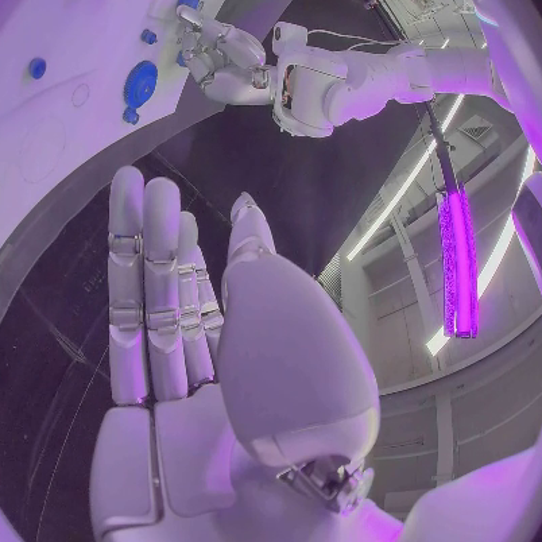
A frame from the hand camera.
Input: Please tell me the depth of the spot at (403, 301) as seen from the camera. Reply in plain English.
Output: Somewhere near 232.5 centimetres.
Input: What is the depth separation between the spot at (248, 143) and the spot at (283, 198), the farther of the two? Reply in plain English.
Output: Roughly 19.4 centimetres.
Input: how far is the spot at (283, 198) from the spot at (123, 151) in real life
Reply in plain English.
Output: approx 96.5 centimetres
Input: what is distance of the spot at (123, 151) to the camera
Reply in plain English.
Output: The camera is 23.2 centimetres from the spot at (123, 151).
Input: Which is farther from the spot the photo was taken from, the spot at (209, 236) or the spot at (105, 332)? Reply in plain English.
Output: the spot at (209, 236)
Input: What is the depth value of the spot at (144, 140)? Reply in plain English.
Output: Roughly 28.1 centimetres from the viewpoint.
